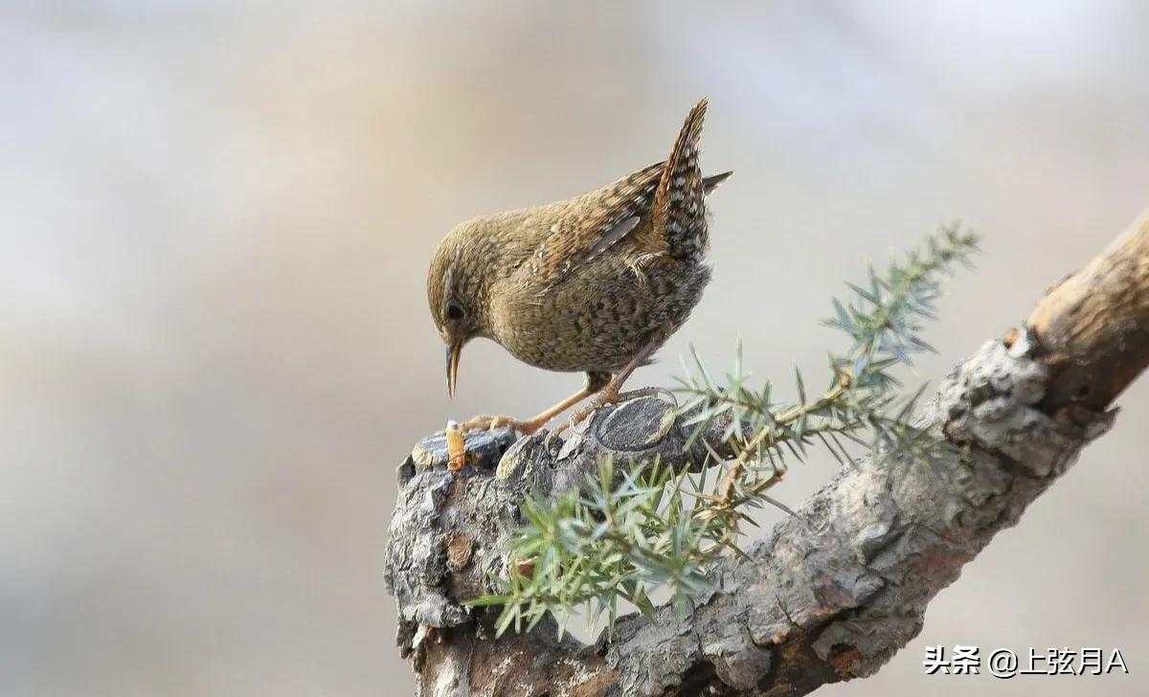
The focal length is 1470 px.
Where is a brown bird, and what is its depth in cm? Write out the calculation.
Pixel: (581, 278)
Edge pixels: (448, 353), (731, 172)
Size in the image = √((731 − 448)² + (353 − 172)²) = 336 px
Physical size ≈ 8.4 cm
Depth = focal length × physical size / size in the image = 1470 × 8.4 / 336 = 36.8 cm
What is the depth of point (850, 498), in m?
0.272
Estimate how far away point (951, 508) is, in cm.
25.8
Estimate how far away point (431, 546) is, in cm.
32.3
